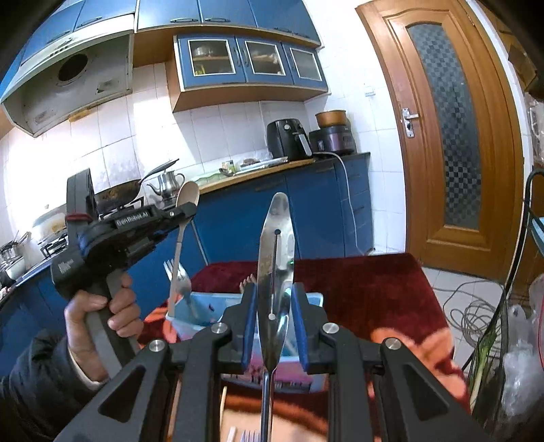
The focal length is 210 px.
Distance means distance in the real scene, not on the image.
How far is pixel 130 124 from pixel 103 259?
120.8 centimetres

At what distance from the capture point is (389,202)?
51.64 inches

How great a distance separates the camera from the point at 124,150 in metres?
0.894

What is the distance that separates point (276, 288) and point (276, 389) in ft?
0.595

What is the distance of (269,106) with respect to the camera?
1.346 m

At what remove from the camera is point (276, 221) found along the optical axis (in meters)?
0.135

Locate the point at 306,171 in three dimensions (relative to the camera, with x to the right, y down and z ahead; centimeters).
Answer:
(17.4, -32.5, 101.4)

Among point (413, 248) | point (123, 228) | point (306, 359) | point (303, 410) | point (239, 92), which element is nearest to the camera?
point (306, 359)

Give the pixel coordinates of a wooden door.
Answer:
(452, 136)

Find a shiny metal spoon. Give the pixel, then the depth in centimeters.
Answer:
(275, 258), 12.6 centimeters

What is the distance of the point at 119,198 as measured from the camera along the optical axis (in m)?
0.695

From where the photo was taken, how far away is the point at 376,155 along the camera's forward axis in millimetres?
1247

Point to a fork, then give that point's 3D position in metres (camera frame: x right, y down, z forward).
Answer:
(181,275), at (-0.125, 0.054, 0.265)

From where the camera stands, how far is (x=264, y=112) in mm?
1336

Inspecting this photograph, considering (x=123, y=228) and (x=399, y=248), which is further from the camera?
(x=399, y=248)

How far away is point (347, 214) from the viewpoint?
49.83 inches

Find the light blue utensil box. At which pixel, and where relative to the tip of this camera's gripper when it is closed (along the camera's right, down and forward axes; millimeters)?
[200,312], offset (-106, 76, 149)

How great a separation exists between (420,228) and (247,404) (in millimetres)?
1358

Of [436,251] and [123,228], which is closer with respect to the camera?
[123,228]

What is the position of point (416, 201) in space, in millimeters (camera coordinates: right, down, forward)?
(889, -216, 1052)

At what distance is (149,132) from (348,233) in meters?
1.400

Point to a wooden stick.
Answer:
(222, 401)
